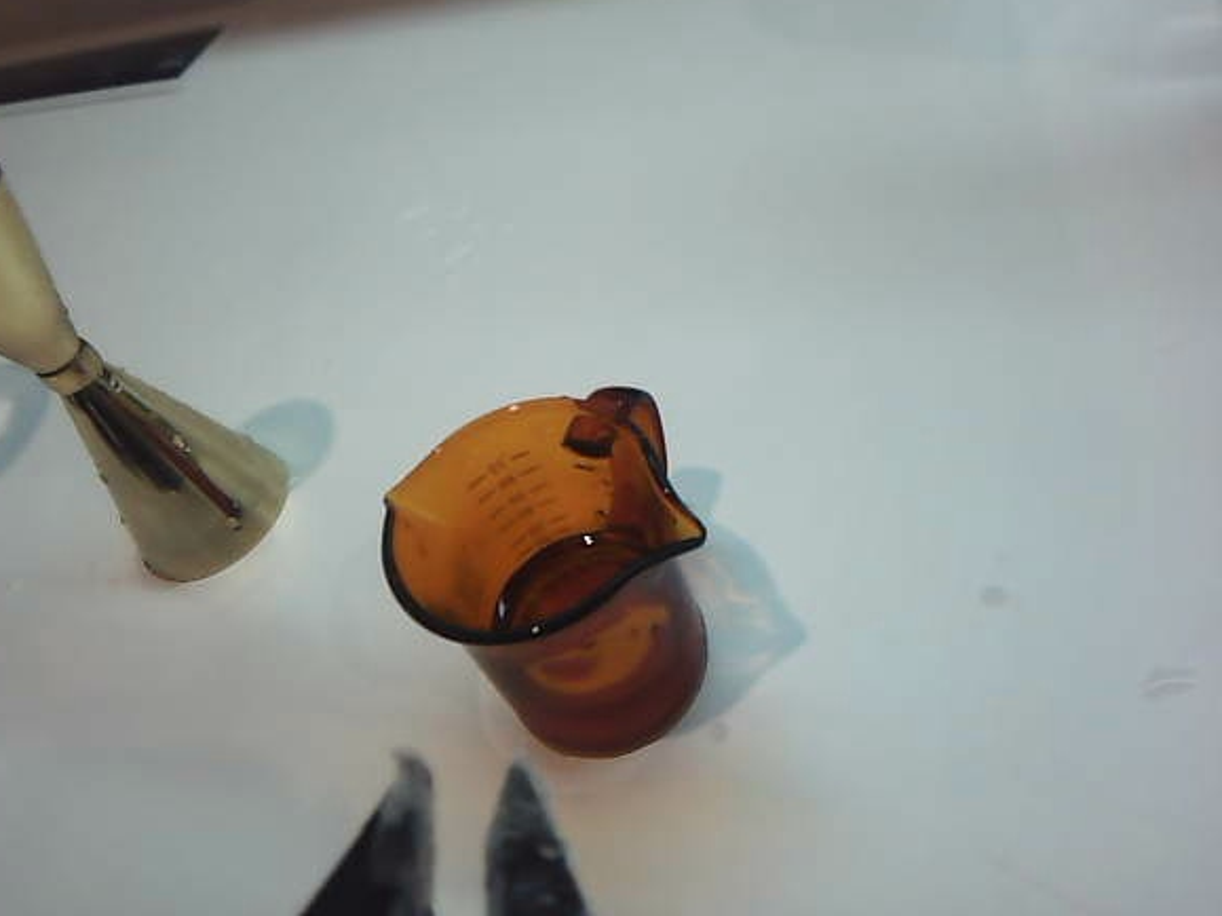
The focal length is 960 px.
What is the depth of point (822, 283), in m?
0.29
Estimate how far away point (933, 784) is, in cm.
19.0
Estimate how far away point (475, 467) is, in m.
0.21
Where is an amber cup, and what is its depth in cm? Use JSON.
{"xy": [530, 535], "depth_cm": 23.0}
